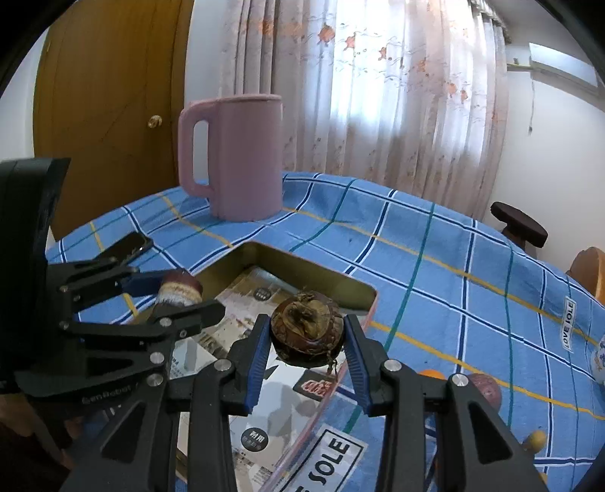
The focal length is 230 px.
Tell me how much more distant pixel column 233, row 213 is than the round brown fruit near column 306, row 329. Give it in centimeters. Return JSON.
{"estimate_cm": 27.1}
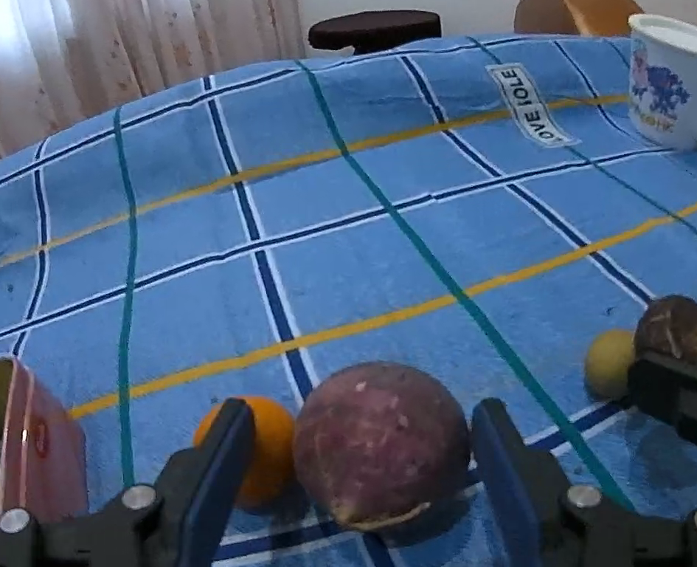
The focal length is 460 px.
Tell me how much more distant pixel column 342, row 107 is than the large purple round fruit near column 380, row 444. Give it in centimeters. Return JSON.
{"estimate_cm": 20.9}
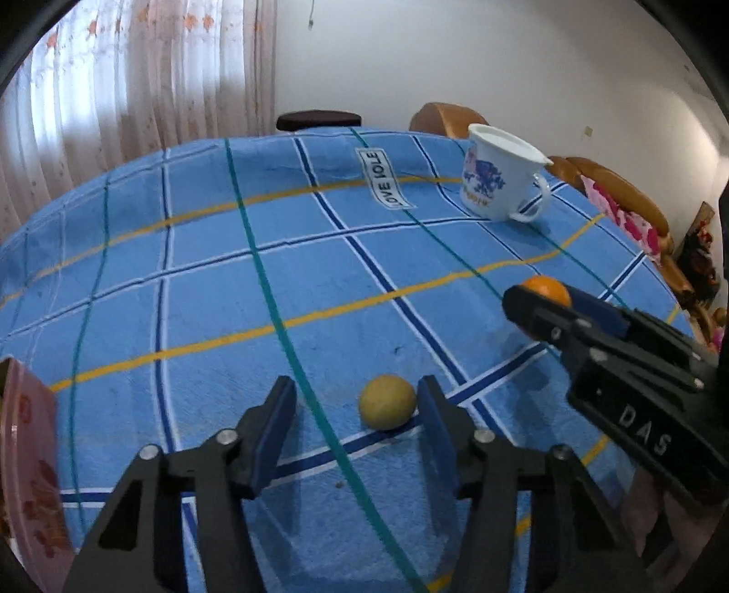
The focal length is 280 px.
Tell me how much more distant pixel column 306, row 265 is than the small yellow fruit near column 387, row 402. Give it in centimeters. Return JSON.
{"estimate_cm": 8.2}
